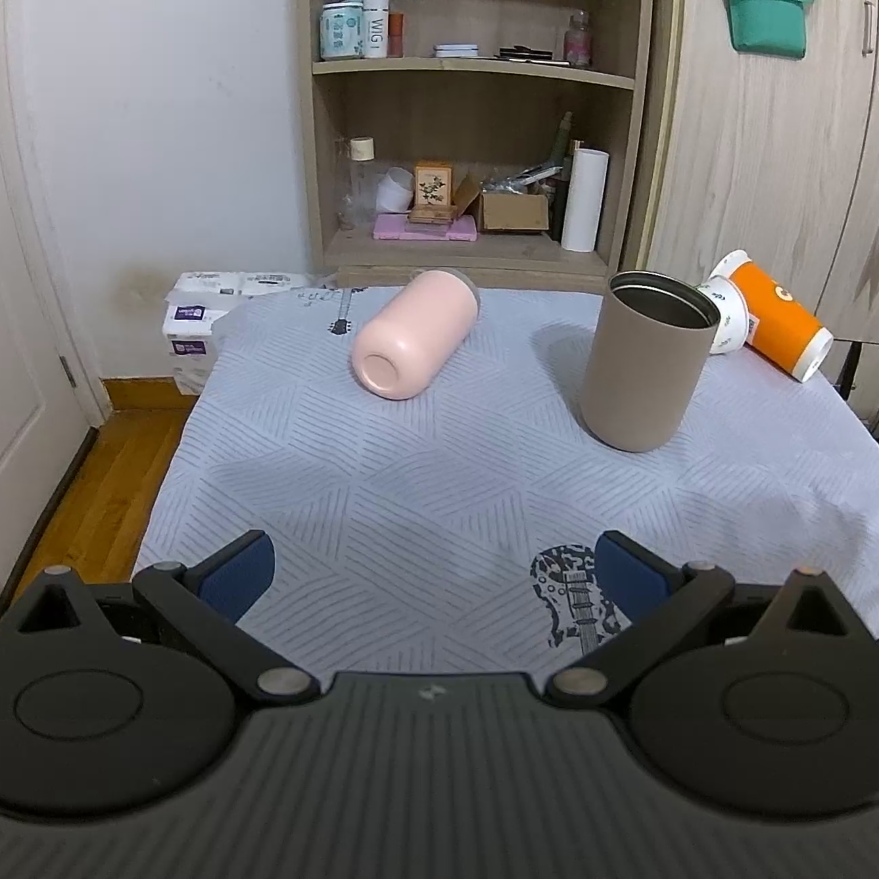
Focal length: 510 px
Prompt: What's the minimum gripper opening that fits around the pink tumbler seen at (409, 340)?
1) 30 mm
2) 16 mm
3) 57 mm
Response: 3

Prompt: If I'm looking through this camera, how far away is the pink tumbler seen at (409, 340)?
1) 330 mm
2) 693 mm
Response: 1

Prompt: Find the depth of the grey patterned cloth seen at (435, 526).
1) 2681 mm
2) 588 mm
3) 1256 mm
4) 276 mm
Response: 4

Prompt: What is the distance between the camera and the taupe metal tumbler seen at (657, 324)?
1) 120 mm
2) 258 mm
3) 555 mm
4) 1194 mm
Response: 2

